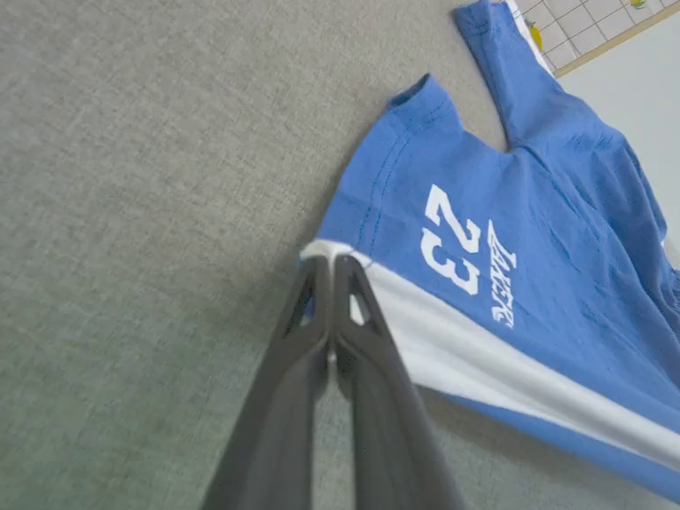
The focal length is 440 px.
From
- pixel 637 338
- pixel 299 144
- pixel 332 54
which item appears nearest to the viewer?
pixel 299 144

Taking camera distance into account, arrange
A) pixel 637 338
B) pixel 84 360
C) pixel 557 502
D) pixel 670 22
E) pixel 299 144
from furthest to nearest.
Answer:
pixel 670 22
pixel 637 338
pixel 557 502
pixel 299 144
pixel 84 360

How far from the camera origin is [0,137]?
10.7cm

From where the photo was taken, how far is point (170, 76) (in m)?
0.14

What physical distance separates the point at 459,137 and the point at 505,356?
11.4 centimetres

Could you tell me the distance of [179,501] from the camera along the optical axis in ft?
0.40

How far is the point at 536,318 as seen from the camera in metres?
0.22

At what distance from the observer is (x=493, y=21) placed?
278 millimetres

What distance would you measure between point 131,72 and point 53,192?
1.84 inches

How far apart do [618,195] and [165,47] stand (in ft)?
1.11

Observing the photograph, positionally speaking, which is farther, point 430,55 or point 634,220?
point 634,220

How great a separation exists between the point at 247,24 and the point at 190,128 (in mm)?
56

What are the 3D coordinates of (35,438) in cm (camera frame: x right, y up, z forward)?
(-7.5, -4.5, 10.3)

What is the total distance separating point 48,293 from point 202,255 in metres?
0.04

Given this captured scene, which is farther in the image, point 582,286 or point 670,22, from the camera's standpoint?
point 670,22

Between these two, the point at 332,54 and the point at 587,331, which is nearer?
the point at 332,54

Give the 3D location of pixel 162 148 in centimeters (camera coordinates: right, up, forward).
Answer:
(-5.6, 3.4, 13.3)

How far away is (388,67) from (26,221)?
0.563 feet

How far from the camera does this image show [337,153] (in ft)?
0.58

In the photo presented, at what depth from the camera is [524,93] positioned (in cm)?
29.6

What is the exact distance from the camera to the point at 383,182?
6.96 inches

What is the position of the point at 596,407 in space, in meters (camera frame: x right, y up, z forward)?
(0.105, -0.063, 0.185)

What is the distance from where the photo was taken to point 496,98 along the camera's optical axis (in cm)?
28.2
